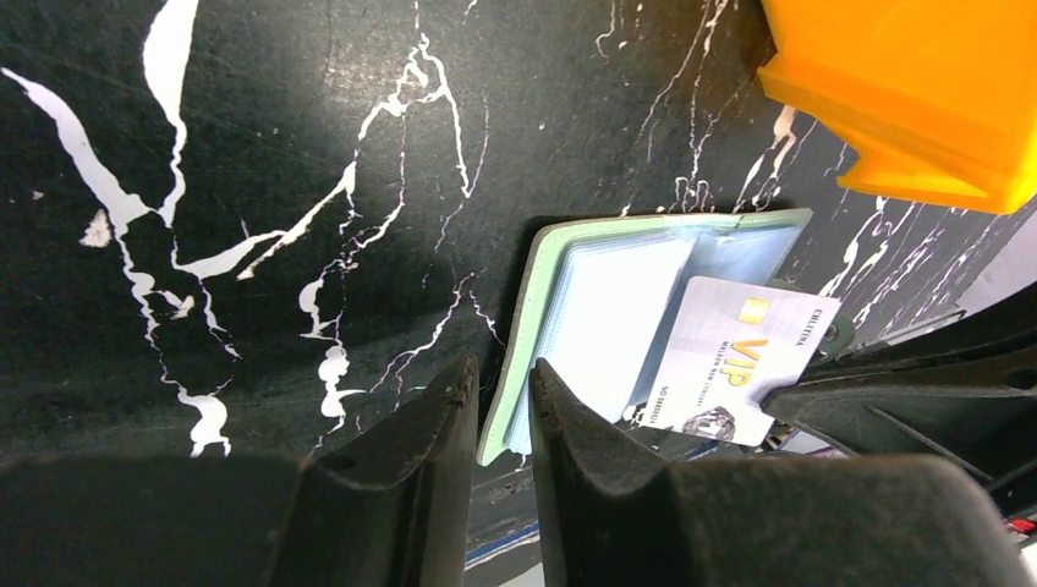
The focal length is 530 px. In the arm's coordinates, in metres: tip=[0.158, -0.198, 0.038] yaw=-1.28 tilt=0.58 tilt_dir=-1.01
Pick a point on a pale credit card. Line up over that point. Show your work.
Pale credit card: pixel (750, 329)
Going straight down, the gripper lands at: (460, 313)
Error right in the image ~ 0.103 m
Error up in the image ~ -0.031 m
Image right, in the arm's axes = (cos(yaw), sin(yaw)) = (cos(-1.28), sin(-1.28)) = (0.287, -0.958)
Image up, in the arm's axes = (-sin(yaw), cos(yaw)) = (0.958, 0.287)
Move = error right * image right + error up * image up = 0.103 * (0.287, -0.958) + (-0.031) * (0.958, 0.287) = (0.000, -0.108) m
New position = tip + move = (0.158, -0.198) + (0.000, -0.108) = (0.158, -0.306) m
Distance to move = sqrt(0.000**2 + (-0.108)**2) = 0.108 m
Lined up to begin with (within 0.02 m)? 0.108 >= 0.02, so no
